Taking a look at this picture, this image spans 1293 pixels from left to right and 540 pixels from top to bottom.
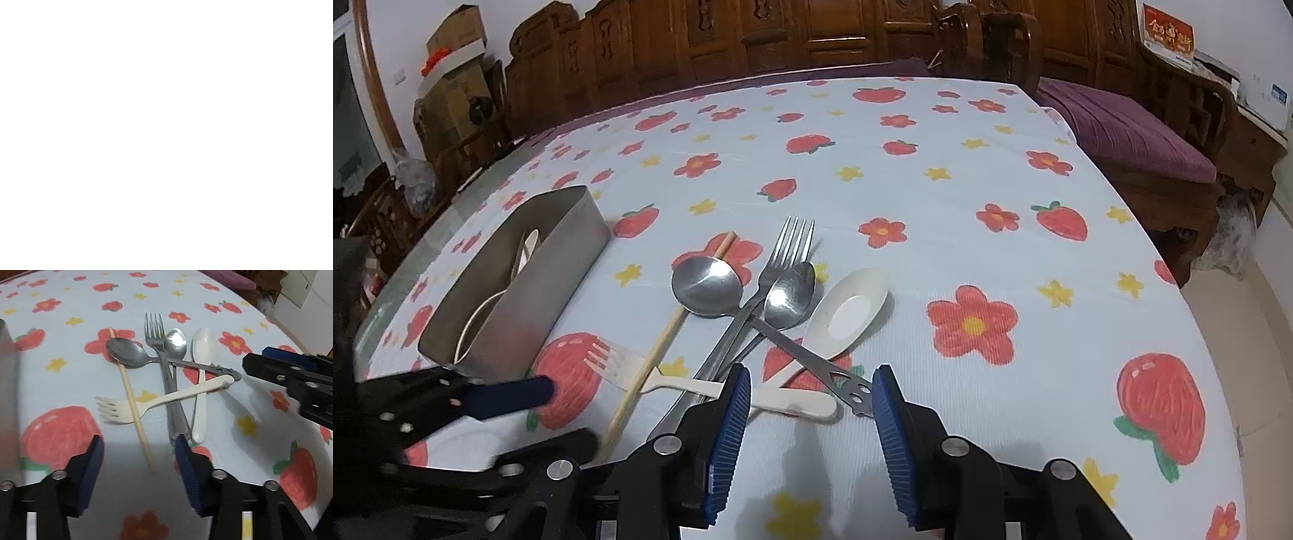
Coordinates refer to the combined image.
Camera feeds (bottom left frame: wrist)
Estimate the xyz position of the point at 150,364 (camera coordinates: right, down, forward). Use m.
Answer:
(-0.017, -0.045, 0.206)

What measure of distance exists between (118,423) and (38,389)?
96 millimetres

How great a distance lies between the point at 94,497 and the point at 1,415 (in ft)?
0.32

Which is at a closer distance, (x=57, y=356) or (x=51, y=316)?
(x=57, y=356)

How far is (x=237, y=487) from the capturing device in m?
0.07

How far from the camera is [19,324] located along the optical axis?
211mm

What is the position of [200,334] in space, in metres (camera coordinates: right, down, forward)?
(0.046, -0.092, 0.229)

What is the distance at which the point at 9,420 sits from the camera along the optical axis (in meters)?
0.12

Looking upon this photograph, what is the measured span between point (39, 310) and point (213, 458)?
1.144 feet

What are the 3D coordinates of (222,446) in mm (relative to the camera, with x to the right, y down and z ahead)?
(53, 39, 167)

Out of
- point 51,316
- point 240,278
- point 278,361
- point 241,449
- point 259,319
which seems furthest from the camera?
point 240,278

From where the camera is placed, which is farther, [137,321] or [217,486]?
[137,321]

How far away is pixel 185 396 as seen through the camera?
185 mm

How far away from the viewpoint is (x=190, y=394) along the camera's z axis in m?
0.19

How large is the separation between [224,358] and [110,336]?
0.15 metres

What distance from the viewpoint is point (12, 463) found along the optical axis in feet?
0.33

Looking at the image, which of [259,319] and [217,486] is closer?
[217,486]

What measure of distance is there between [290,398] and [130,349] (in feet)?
0.74

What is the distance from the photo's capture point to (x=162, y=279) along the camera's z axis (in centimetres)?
37.2

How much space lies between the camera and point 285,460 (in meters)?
0.17

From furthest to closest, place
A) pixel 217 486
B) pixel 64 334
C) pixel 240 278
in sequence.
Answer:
pixel 240 278, pixel 64 334, pixel 217 486

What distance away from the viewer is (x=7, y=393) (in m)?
0.13

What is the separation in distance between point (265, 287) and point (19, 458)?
5.732 ft
